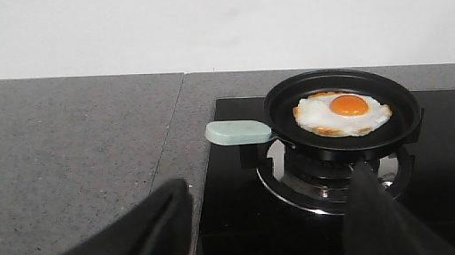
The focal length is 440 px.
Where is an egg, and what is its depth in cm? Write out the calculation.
Position in the image: (326, 113)
Opposite edges: (293, 114), (391, 114)
Size in the image = 391 - 293 = 98 px
Real size ≈ 10.5 cm
Depth = focal length * real size / size in the image = 440 * 10.5 / 98 = 47.1 cm
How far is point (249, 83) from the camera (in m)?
0.715
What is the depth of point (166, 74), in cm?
74.9
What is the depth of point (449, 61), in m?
0.767
